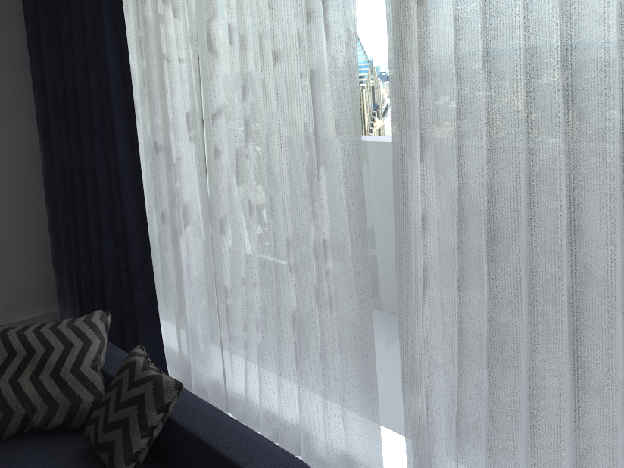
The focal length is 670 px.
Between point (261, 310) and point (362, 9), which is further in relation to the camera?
point (261, 310)

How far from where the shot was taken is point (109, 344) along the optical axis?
3.32m

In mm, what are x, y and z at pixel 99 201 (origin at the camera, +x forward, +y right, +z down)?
(4090, -1302, -202)

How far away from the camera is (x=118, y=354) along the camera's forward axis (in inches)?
125

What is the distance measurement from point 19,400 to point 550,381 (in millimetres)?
2055

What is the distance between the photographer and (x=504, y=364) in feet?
6.83

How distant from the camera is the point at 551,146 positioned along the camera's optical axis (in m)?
1.85

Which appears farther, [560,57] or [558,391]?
[558,391]

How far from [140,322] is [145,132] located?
113 cm

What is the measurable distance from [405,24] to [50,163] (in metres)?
3.45

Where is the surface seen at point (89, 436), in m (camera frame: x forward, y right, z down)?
(2.66, -0.85, 0.77)

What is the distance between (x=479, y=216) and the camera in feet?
6.85

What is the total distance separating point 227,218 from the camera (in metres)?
3.18

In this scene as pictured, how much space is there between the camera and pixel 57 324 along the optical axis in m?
2.97

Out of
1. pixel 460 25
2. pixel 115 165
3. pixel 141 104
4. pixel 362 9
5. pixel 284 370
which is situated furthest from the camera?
pixel 115 165

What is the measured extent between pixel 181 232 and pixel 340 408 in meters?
1.30

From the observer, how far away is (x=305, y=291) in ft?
9.43

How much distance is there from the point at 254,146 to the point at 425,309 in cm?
113

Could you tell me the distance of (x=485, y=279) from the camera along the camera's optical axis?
213 centimetres

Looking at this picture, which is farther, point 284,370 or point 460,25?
point 284,370

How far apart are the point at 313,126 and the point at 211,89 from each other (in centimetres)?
65

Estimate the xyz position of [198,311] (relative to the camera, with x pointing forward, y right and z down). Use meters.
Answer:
(3.57, -0.59, 0.40)

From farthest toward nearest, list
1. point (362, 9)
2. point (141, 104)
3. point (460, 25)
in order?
1. point (141, 104)
2. point (362, 9)
3. point (460, 25)
